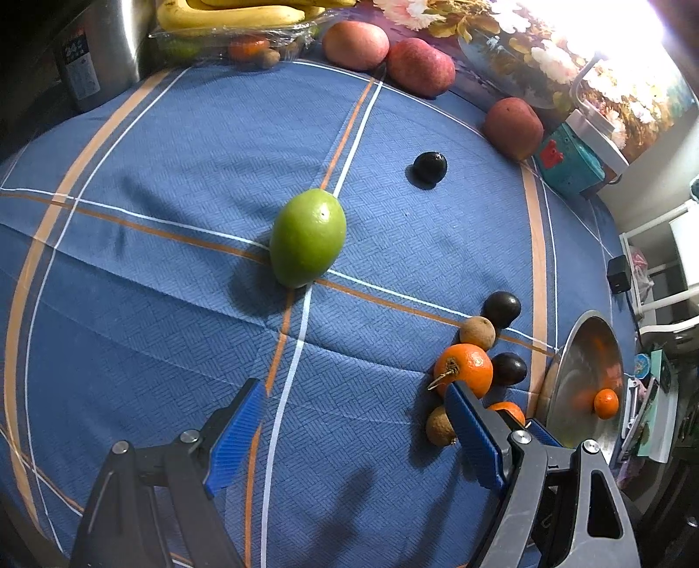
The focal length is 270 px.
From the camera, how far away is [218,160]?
0.475 feet

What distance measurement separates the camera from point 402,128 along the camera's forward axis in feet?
0.652

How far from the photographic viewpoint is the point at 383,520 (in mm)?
129

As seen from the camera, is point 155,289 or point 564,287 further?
point 564,287

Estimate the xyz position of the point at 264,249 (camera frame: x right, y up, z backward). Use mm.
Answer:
(-50, 33, -143)

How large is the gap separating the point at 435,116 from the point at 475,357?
0.794ft

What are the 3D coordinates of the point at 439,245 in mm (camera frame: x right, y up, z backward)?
(61, 44, -181)

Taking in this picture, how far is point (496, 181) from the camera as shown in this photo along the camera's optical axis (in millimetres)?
222

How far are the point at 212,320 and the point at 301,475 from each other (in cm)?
9.6

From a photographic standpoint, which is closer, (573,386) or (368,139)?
(368,139)

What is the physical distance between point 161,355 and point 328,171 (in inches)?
6.11

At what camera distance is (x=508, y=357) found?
0.162 meters

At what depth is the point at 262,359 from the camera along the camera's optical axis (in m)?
0.132

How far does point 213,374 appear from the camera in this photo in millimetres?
122

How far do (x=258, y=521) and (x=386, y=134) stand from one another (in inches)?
11.48

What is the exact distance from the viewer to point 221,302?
5.15 inches

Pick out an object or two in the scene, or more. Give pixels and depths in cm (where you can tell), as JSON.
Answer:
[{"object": "wrapped tray", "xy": [231, 19]}, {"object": "green fruit", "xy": [308, 237], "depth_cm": 12.0}]

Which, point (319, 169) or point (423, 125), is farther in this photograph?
point (423, 125)
